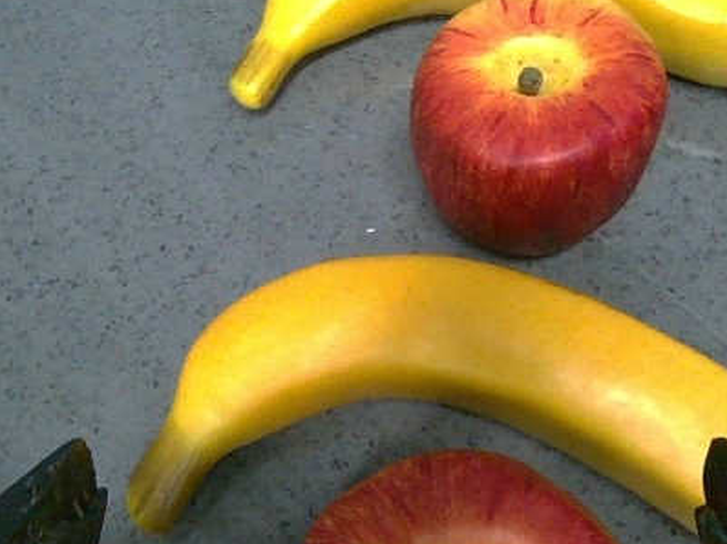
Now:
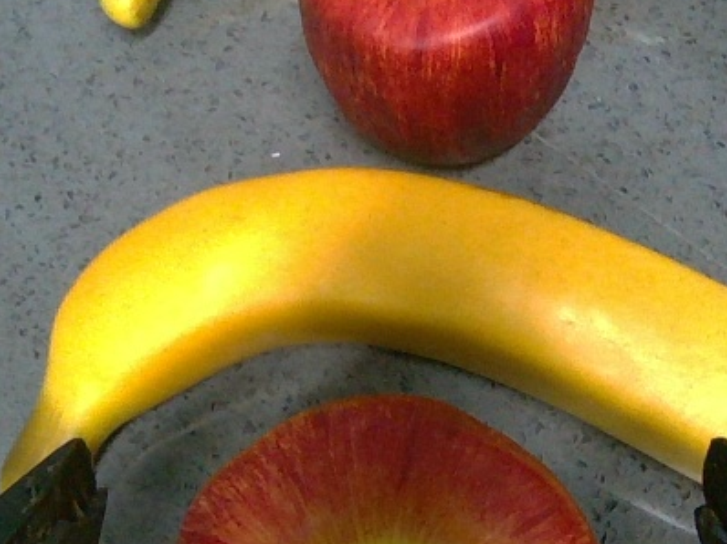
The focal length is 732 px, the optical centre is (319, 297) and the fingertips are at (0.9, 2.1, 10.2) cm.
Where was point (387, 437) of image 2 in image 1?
[478, 483]
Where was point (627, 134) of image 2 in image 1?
[677, 241]
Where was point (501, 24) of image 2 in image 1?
[583, 154]
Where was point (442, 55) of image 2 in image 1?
[533, 174]
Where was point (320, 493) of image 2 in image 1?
[424, 522]
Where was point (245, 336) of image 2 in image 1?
[341, 388]
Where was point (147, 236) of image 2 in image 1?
[269, 297]
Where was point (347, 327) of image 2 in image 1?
[429, 388]
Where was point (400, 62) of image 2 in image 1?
[496, 176]
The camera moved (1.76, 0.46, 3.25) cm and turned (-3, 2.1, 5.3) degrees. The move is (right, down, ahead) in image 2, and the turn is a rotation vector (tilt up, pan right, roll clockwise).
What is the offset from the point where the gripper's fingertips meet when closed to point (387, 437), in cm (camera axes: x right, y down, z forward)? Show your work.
Same point in image 1: (478, 483)
Lens distortion: small
With the camera's turn undone = (478, 483) rotated by (3, -2.1, -5.3) degrees = (463, 428)
Shift in x = 463 - 387 = 76 px
Pixels from centre = 463 - 319 = 144 px
Depth = (focal length · move right - pixels from centre · move ahead) / shift = (732 · 1.76 - 144 · 3.25) / 76 = (1288.32 - 468) / 76 = 820.32 / 76 = 10.8 cm
Right of the camera = (x - centre x) · depth / focal length = (387 - 319) · 10.8 / 732 = 1.0 cm
Down from the camera = (y - centre y) · depth / focal length = (437 - 297) · 10.8 / 732 = 2.1 cm
From the fingertips = (right, down, depth) - fingertips = (1.0, 2.1, 10.8) - (0.9, 2.1, 10.2) = (0.1, 0.0, 0.6) cm
Between the fingers? maybe
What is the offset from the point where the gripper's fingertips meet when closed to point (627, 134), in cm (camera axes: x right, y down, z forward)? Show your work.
Same point in image 1: (677, 241)
Lens distortion: small
With the camera's turn undone = (677, 241) rotated by (3, -2.1, -5.3) degrees = (638, 172)
Shift in y = 172 - 134 = 38 px
Pixels from centre = 172 - 297 = -125 px
Depth = (focal length · move down - pixels from centre · move ahead) / shift = (732 · 0.46 - (-125) · 3.25) / 38 = (336.72 - (-406.25)) / 38 = 742.97 / 38 = 19.6 cm
Right of the camera = (x - centre x) · depth / focal length = (627 - 319) · 19.6 / 732 = 8.2 cm
Down from the camera = (y - centre y) · depth / focal length = (134 - 297) · 19.6 / 732 = -4.4 cm
From the fingertips = (right, down, depth) - fingertips = (8.2, -4.4, 19.6) - (0.9, 2.1, 10.2) = (7.3, -6.5, 9.4) cm
Between the fingers? no
